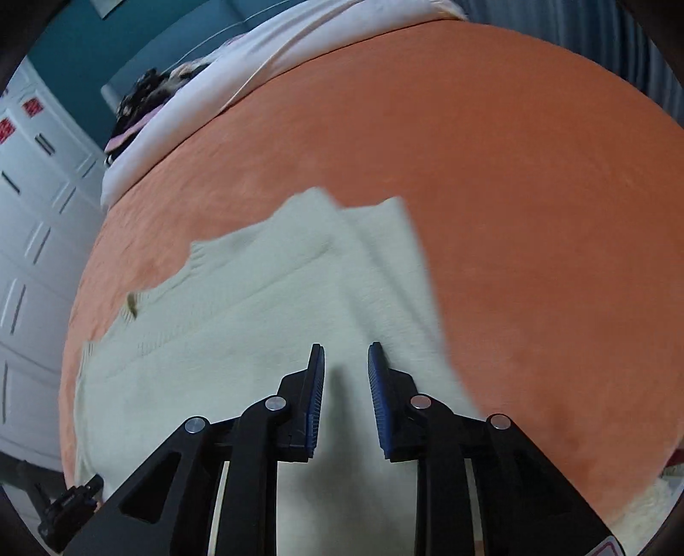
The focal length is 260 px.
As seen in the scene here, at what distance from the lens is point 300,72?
21.33 inches

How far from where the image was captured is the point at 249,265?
207mm

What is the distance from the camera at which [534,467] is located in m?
0.05

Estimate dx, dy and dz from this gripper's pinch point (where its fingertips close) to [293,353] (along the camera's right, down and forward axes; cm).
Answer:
(-3.1, 0.2, 2.7)

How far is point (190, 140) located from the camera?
23.49 inches

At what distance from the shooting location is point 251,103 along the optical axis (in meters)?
0.53

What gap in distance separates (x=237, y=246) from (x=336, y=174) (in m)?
0.11

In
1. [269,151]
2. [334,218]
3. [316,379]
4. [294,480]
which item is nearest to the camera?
[316,379]

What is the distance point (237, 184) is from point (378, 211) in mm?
207

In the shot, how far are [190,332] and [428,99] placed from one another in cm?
36.4

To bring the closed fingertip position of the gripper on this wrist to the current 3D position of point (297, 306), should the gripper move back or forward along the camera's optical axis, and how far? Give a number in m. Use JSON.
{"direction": "forward", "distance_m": 0.042}

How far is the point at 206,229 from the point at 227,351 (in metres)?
0.17

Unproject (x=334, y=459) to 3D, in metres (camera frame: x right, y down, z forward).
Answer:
(-0.004, 0.090, 0.120)

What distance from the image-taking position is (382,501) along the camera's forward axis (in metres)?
0.10

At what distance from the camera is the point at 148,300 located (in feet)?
0.82

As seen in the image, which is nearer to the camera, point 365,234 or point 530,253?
point 530,253

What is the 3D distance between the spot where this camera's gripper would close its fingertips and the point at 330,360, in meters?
0.02

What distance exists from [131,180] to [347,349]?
3.201ft

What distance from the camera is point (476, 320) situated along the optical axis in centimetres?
13.4

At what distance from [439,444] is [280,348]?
120mm

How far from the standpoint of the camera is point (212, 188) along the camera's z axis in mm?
327

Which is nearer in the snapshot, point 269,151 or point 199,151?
point 269,151

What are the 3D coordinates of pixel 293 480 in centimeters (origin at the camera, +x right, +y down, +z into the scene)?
(-2.8, 10.8, 12.1)

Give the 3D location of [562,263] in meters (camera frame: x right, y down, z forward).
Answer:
(0.140, -0.017, 0.125)

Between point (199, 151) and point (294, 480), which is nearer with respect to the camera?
point (294, 480)

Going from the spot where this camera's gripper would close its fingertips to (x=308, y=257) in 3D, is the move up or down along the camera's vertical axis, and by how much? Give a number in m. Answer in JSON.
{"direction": "up", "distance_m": 0.060}

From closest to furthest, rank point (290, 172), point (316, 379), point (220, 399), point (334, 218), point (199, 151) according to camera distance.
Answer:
1. point (316, 379)
2. point (220, 399)
3. point (334, 218)
4. point (290, 172)
5. point (199, 151)
